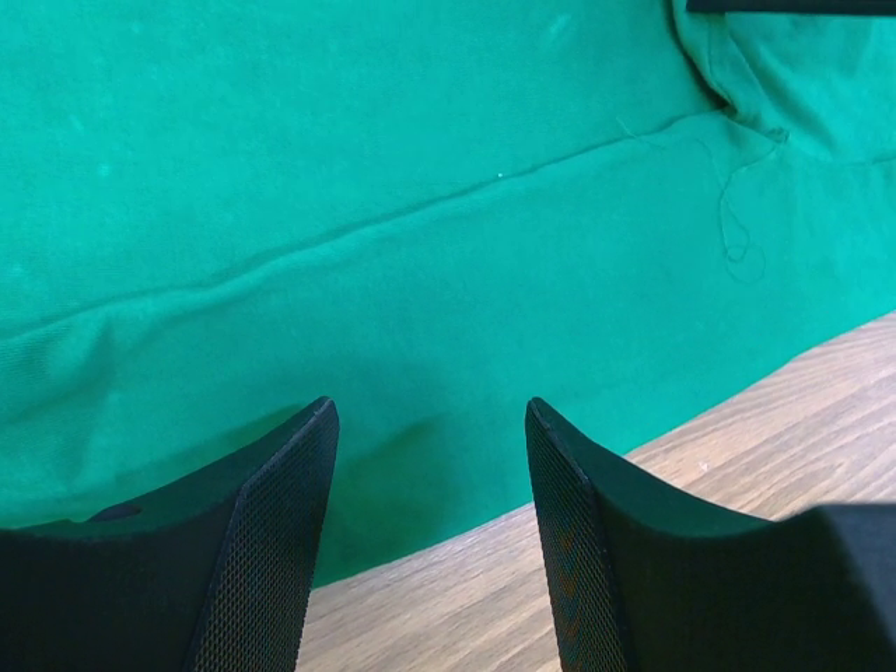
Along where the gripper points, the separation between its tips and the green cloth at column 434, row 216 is 6.2 cm.
